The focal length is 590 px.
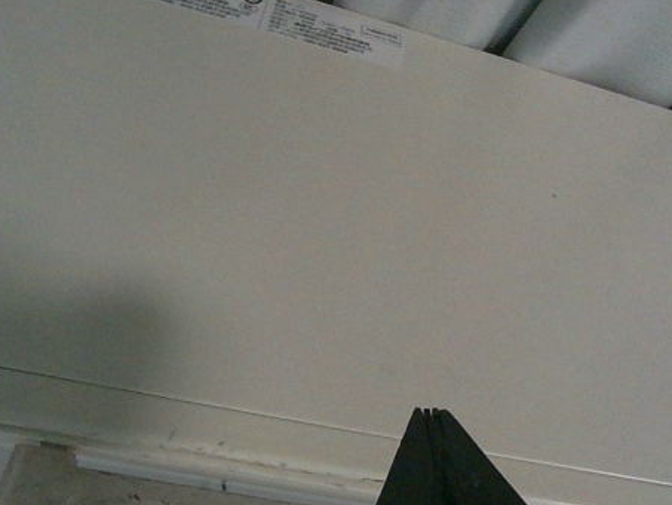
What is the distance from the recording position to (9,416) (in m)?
0.145

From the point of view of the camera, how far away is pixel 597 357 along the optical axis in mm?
190

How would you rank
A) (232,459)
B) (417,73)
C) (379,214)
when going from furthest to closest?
(417,73) > (379,214) > (232,459)

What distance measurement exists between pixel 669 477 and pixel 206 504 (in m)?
0.137

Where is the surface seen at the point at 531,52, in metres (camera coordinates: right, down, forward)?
(0.087, -0.089, 0.265)

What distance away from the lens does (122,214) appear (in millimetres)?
181

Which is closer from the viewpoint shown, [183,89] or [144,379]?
[144,379]

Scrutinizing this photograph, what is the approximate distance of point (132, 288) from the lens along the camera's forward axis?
169mm

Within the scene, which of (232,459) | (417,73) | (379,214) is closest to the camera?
(232,459)

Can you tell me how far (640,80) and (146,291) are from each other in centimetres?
24.2

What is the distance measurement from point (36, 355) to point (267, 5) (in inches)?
6.60

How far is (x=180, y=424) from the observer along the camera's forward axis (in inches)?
5.93

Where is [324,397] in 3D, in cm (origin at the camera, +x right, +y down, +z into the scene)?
(-0.3, 4.0, 16.2)

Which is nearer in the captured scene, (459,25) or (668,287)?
(668,287)

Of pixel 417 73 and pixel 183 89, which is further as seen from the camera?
pixel 417 73

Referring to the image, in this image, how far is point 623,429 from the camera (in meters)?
0.177

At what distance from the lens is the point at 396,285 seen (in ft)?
0.617

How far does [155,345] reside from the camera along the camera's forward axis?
0.161 m

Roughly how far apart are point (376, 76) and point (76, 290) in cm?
14.2

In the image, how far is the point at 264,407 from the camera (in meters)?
0.157

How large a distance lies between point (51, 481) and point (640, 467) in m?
0.167

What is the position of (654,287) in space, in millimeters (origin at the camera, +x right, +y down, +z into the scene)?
(118, 13, 213)
